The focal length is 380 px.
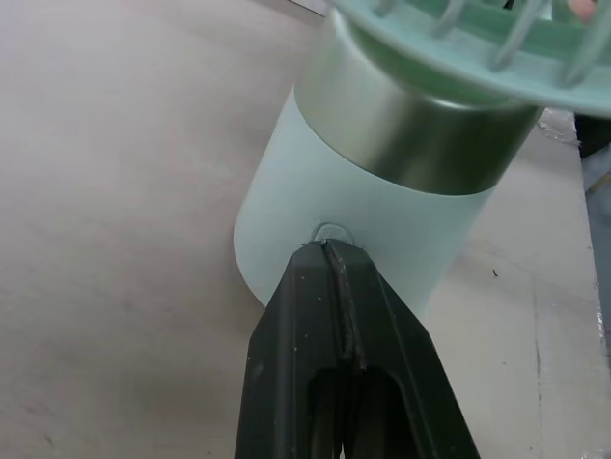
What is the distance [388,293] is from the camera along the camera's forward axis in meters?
0.074

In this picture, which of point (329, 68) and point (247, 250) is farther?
point (247, 250)

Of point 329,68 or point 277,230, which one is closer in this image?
point 329,68

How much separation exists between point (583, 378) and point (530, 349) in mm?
21

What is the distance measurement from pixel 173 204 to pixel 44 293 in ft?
0.173

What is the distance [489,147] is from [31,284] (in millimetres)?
136

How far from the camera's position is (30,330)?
4.26 inches

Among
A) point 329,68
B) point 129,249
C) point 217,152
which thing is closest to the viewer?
point 329,68

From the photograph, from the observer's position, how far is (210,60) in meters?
0.223

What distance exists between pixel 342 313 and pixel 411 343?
0.042 feet

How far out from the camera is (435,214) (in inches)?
3.72

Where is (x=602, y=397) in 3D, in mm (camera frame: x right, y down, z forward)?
(110, 62, 138)

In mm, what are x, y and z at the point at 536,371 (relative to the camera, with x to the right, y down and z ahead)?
(86, 53, 139)

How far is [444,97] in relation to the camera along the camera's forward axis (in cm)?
7.7

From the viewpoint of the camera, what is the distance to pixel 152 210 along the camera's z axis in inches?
5.70

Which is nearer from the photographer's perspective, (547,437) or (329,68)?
(329,68)

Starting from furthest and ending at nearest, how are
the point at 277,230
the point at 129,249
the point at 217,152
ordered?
the point at 217,152, the point at 129,249, the point at 277,230

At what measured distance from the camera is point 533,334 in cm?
14.9

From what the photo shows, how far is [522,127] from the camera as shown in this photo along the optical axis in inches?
3.46

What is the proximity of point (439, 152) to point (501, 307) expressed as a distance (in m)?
0.100

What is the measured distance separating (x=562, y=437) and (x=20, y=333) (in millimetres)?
173

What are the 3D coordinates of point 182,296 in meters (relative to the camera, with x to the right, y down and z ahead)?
(-0.041, 0.022, 0.125)

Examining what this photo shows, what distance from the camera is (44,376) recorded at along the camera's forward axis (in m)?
0.102
